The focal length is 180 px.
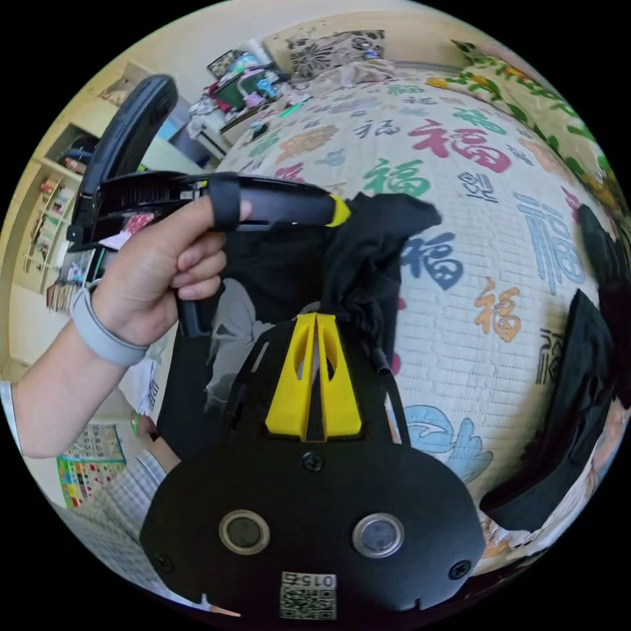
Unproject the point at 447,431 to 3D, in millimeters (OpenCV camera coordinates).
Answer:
(160, 136, 169)

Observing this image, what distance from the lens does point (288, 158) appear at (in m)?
0.419

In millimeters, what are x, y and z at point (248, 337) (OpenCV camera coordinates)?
(-124, 31, 318)

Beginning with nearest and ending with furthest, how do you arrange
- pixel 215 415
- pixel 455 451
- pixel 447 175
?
1. pixel 455 451
2. pixel 447 175
3. pixel 215 415

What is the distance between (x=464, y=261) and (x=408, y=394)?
0.191 m

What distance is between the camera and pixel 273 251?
0.336 m

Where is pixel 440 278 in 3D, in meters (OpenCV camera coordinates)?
(0.161, -0.054, 0.207)

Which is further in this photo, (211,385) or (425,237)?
(211,385)

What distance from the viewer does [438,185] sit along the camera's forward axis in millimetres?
224

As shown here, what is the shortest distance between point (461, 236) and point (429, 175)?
0.141 meters

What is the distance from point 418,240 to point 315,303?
17.5 cm

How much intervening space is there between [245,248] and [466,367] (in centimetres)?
44.7

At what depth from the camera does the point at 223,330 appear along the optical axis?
35.2cm

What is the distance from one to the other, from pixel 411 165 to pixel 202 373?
23.95 inches

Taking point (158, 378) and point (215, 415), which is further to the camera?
point (158, 378)

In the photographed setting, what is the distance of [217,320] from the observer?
14.49 inches

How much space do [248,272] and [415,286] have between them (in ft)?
1.000

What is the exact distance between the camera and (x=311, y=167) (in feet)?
1.190

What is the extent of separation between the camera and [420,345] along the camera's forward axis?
20.4 centimetres

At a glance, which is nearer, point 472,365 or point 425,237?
point 472,365

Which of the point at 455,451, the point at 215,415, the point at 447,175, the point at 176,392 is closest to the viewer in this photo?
the point at 455,451

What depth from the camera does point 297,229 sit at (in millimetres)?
323

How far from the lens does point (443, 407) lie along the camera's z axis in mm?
178
